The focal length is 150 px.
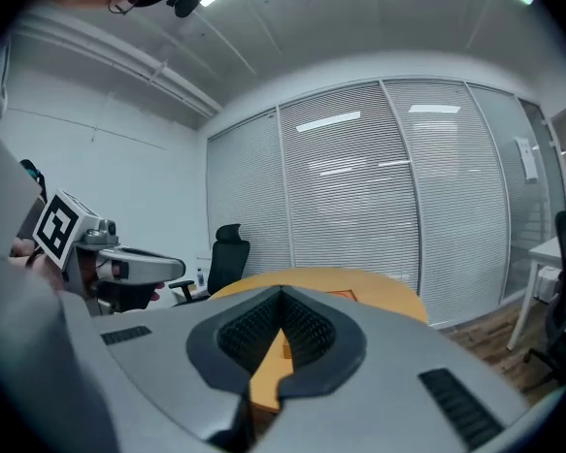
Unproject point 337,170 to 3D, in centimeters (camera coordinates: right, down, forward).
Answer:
(45.9, -47.2, 113.7)

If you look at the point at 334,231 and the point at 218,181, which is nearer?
the point at 334,231

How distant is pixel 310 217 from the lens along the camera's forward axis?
4.113 feet

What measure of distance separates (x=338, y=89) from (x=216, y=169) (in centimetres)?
165.4

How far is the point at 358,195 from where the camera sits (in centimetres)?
108.4

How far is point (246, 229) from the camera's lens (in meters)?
1.524

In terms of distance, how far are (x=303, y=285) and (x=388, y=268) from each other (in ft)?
2.503

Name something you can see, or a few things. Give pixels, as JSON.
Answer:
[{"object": "box", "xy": [342, 296]}]

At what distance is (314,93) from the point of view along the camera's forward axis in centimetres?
112.7

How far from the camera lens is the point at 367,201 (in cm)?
105.9

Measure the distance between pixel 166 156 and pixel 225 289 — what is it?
176.7 cm

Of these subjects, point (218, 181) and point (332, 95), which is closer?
point (332, 95)

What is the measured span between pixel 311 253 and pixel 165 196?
5.729ft

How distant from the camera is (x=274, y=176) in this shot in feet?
4.503

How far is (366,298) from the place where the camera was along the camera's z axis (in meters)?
0.572

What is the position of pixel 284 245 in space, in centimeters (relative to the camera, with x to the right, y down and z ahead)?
(1.8, 18.2, 136.4)

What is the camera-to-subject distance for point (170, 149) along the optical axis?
1469mm

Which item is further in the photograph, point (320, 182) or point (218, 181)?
point (218, 181)
